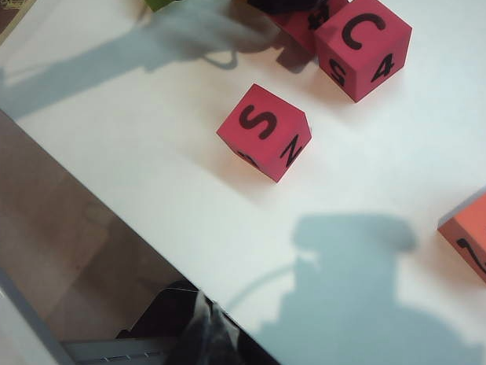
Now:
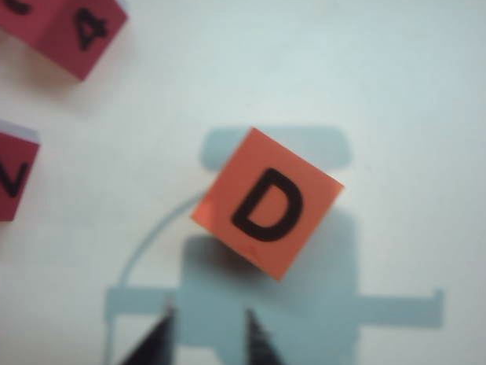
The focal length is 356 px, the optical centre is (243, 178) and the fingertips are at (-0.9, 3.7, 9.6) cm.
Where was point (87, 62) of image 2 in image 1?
[367, 90]
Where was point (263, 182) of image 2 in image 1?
out of view
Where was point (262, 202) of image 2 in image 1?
out of view
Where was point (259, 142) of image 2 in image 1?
out of view
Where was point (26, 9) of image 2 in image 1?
[357, 46]
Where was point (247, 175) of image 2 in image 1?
out of view
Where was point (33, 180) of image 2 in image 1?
[300, 160]
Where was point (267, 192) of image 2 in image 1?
out of view
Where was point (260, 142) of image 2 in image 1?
out of view
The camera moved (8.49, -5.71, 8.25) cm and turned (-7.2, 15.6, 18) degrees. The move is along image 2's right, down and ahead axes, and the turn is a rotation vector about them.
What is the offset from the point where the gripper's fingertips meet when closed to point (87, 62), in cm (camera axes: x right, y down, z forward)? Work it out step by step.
Same point in image 1: (367, 90)
Lens distortion: small
Without the rotation = (367, 90) rotated by (7.2, -15.6, -18) degrees = (230, 27)
Disparity in x = 230 − 87 = 143 px
Pixels from centre = 230 − 243 = -13 px
Depth = (focal length × move right − pixels from centre × move ahead) ÷ disparity = (356 × 8.49 − (-13) × 8.25) ÷ 143 = (3022.44 − (-107.25)) ÷ 143 = 3129.69 ÷ 143 = 21.9 cm
Right of the camera ≈ -9.5 cm
Down from the camera ≈ -7.0 cm
Offset = (right, down, depth) − fingertips = (-9.5, -7.0, 21.9) − (-0.9, 3.7, 9.6) = (-8.6, -10.7, 12.3) cm
Is that point where the fingertips would close? no
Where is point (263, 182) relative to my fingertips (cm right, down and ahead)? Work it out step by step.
Same point in image 1: out of view, so can't triangulate
Estimated depth ≈ 16.2 cm
Right of the camera = (x − centre x) × depth ÷ focal length = (263 − 243) × 16.2 ÷ 356 = 0.9 cm
Down from the camera = (y − centre y) × depth ÷ focal length = (182 − 178) × 16.2 ÷ 356 = 0.2 cm
Offset = (right, down, depth) − fingertips = (0.9, 0.2, 16.2) − (-0.9, 3.7, 9.6) = (1.8, -3.5, 6.6) cm
Is that point where the fingertips would close? no
